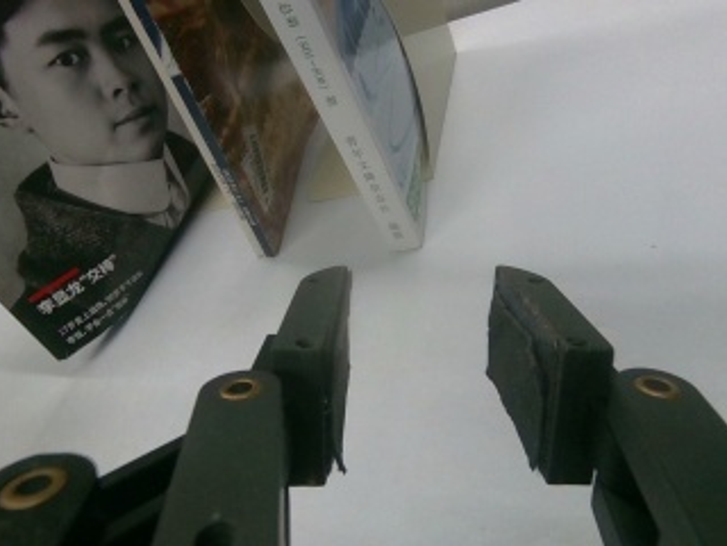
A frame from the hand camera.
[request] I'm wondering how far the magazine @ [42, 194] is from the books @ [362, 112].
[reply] 0.194 meters.
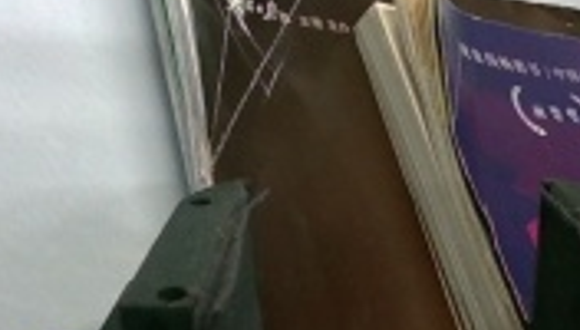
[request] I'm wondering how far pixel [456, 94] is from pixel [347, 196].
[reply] 0.033 meters.
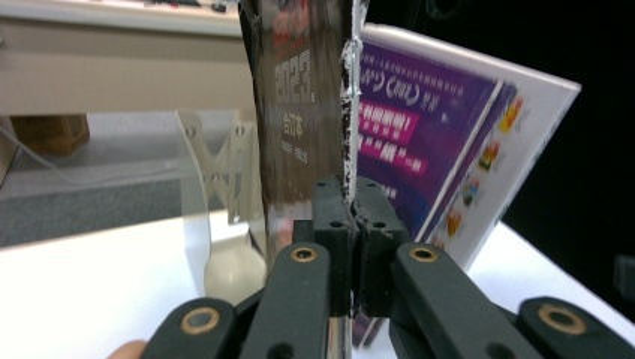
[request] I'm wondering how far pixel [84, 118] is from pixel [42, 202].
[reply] 0.603 meters.
